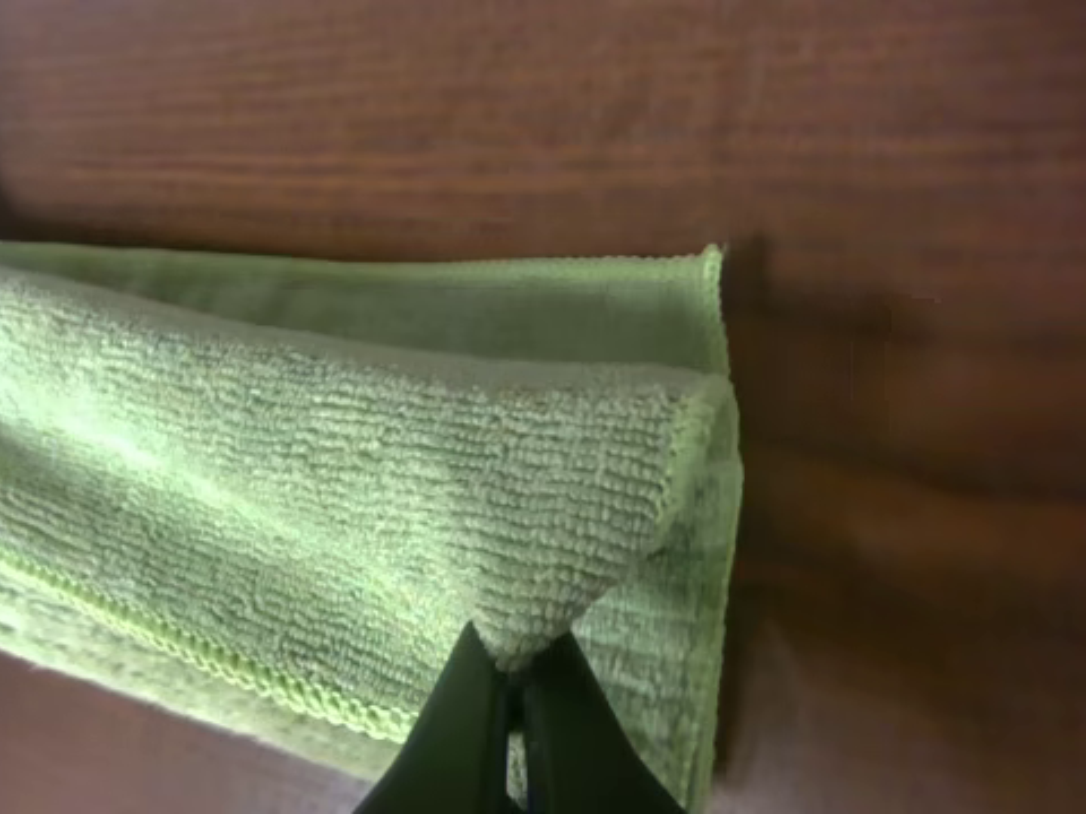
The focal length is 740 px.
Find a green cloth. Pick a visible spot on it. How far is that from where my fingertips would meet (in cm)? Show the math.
Where the fingertips would meet: at (501, 673), depth ≈ 9.5 cm
Green cloth: at (195, 466), depth ≈ 15.7 cm
Forward = object depth − fingertip depth = 15.7 − 9.5 = 6.2 cm
Right of the fingertips ≈ -6.6 cm
Down from the fingertips ≈ -2.1 cm
Distance = √(forward² + right² + down²) = √(6.2² + (-6.6)² + (-2.1)²) = 9.3 cm
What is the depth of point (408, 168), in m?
0.184
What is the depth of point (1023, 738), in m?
0.117
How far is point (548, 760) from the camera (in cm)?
6.2
